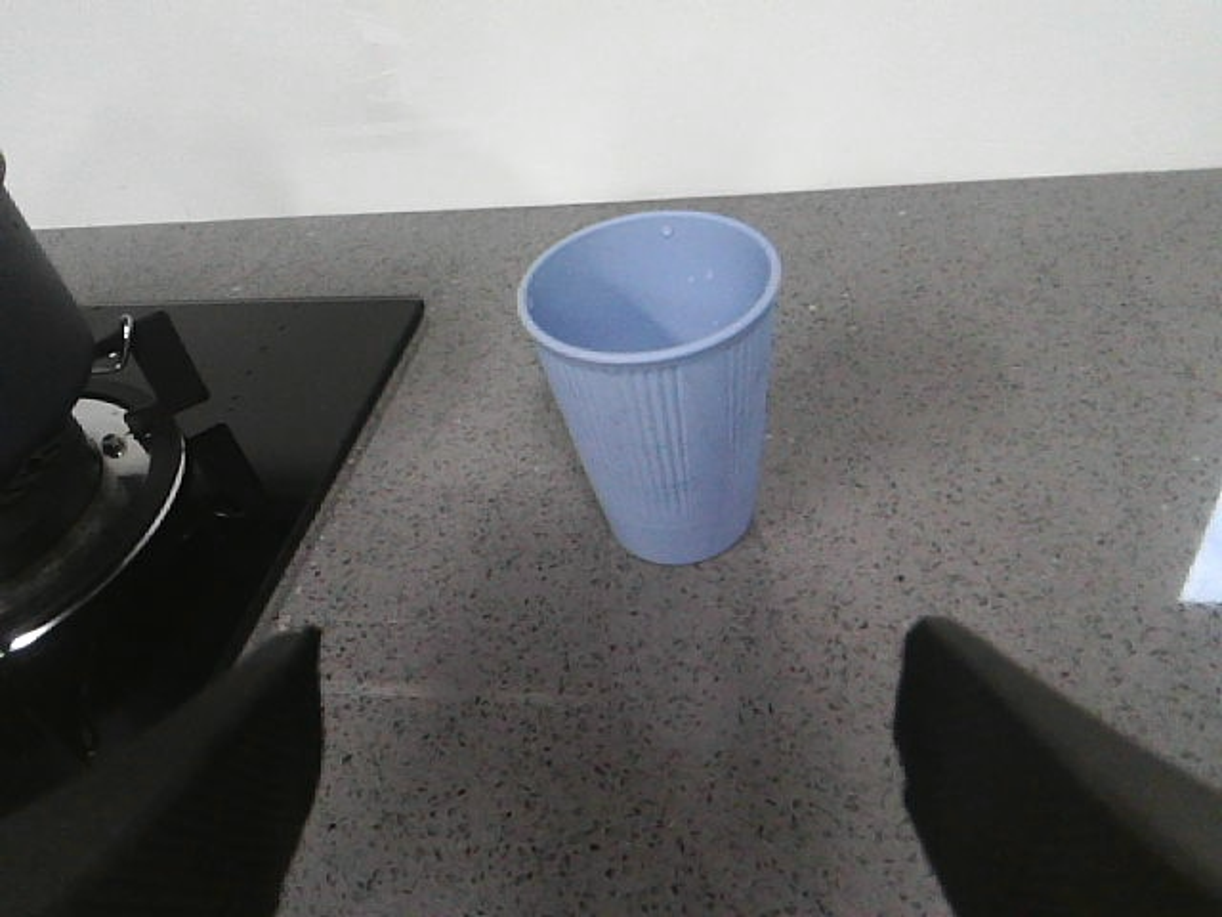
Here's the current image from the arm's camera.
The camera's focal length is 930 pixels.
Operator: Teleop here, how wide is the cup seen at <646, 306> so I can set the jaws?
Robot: I'd put it at 7.1 centimetres.
